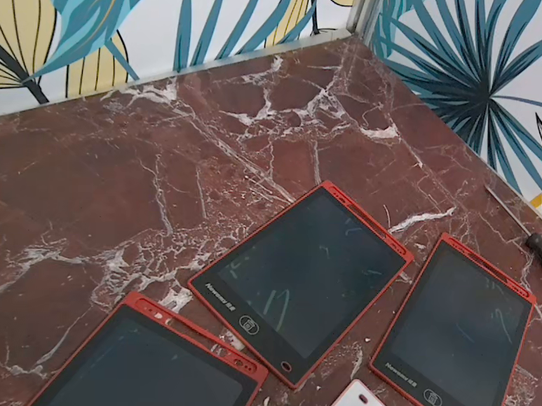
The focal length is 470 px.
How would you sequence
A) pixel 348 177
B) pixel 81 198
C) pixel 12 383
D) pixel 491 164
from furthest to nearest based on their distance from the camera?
pixel 491 164 > pixel 348 177 > pixel 81 198 > pixel 12 383

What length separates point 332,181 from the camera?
60.4cm

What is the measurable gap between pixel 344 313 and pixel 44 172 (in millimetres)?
329

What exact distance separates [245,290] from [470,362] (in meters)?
0.254

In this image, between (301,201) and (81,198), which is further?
(301,201)

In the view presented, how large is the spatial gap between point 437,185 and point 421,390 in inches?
11.70

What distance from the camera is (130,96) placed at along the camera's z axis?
62.6cm

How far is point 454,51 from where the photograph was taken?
762 mm

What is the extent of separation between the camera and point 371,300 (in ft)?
1.634

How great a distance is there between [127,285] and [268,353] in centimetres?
14.3

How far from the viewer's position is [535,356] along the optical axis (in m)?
0.490

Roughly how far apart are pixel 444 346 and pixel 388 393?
9.0cm

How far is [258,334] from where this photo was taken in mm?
451

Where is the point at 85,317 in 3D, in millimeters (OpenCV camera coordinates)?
(-155, 96, 440)

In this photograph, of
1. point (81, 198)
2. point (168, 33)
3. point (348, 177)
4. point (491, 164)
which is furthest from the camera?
point (491, 164)

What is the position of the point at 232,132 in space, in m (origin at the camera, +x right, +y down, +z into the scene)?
(-0.041, -0.079, 0.623)

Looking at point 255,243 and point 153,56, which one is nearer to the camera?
point 255,243

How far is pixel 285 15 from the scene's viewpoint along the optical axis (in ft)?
2.535

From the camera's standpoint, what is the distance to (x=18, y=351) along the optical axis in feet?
1.355

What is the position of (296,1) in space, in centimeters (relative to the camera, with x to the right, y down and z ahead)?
(4.9, -28.8, 77.1)

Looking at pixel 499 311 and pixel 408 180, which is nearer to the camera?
pixel 499 311

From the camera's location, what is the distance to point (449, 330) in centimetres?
49.0

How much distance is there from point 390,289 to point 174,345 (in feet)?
0.778
